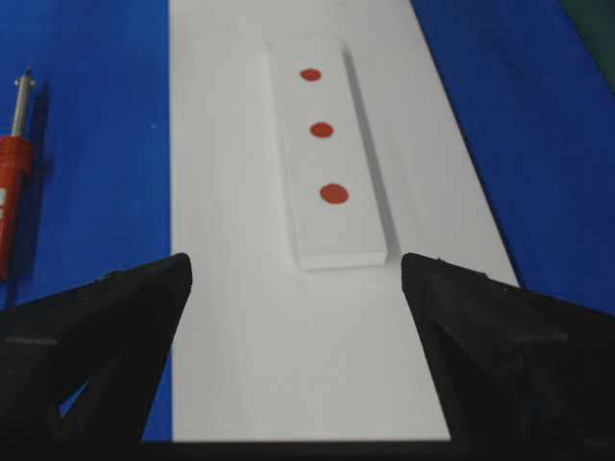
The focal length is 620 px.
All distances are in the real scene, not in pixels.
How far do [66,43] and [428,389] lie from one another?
40.7cm

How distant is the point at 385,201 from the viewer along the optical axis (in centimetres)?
43.3

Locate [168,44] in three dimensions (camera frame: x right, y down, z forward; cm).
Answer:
(-11.5, -16.6, 53.1)

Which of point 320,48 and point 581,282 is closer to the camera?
point 581,282

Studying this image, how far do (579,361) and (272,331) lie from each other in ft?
0.97

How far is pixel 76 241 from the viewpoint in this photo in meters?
0.41

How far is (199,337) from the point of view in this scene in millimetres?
368

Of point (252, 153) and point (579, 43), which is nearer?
point (252, 153)

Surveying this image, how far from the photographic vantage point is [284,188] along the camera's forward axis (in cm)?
43.7

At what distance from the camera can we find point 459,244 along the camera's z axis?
41.4 cm

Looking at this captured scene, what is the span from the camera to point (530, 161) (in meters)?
0.46

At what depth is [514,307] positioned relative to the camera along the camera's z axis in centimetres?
10.2

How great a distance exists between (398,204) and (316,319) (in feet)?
0.35

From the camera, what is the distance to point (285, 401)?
0.35 m

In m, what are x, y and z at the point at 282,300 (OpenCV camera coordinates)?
(-0.013, 0.037, 0.384)

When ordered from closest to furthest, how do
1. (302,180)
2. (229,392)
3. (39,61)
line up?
(229,392) < (302,180) < (39,61)

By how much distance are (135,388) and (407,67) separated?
0.45 meters

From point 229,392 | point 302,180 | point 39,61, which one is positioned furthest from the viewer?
point 39,61

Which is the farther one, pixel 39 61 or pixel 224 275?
pixel 39 61

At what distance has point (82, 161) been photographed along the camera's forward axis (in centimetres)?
44.8

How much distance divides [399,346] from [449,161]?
0.522 feet

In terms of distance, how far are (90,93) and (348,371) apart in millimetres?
302

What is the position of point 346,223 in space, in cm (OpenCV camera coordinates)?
(2.7, -1.0, 40.1)
